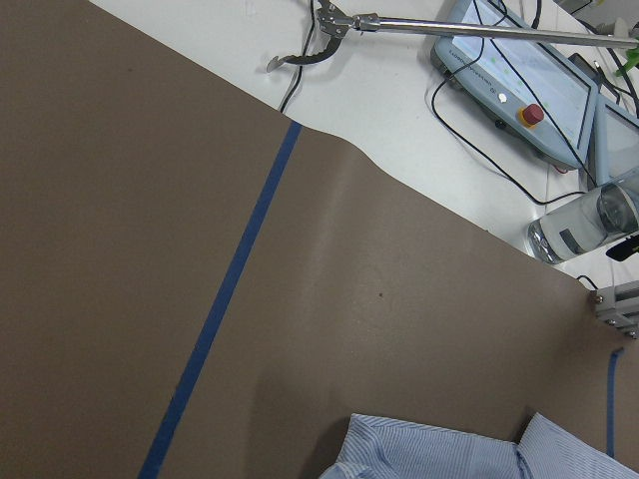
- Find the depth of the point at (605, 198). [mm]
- 550 millimeters
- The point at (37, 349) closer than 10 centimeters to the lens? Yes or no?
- No
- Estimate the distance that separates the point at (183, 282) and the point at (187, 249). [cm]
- 2.4 centimeters
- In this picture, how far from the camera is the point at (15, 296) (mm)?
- 272 millimeters
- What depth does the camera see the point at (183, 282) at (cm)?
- 31.8 centimeters
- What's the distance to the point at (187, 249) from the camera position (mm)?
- 327 millimeters
